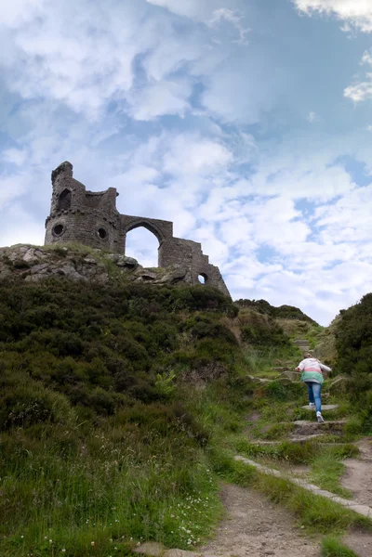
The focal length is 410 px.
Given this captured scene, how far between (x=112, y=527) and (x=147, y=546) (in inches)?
16.9

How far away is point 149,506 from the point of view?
4.59 m

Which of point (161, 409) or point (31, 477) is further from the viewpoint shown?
point (161, 409)

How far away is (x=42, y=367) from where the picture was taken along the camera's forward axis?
28.1 feet

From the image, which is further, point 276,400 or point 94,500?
point 276,400

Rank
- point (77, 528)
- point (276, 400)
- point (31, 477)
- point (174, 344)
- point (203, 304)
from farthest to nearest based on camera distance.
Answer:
1. point (203, 304)
2. point (174, 344)
3. point (276, 400)
4. point (31, 477)
5. point (77, 528)

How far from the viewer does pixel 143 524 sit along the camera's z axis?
4199mm

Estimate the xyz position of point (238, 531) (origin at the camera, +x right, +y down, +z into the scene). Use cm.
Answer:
(58, 280, 448)

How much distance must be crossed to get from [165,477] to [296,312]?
2484 cm

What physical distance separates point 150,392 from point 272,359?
284 inches

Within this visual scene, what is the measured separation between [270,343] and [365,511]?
12.4m

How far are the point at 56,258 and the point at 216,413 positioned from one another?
13.5 metres

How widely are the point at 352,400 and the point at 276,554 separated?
6.05 meters

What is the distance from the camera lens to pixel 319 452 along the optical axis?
693 cm

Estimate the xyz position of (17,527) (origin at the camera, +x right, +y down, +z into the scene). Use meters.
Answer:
(-1.66, 2.45, 3.98)

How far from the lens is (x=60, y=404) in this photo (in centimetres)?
685

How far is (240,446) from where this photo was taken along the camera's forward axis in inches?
305

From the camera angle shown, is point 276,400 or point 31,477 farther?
point 276,400

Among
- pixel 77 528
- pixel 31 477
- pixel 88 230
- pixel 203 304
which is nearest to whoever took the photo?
pixel 77 528

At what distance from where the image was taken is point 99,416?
7344 mm

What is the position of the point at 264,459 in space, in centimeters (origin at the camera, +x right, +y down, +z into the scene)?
(132, 305, 682)

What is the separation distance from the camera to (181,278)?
22.4 meters

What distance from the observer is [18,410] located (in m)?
6.20
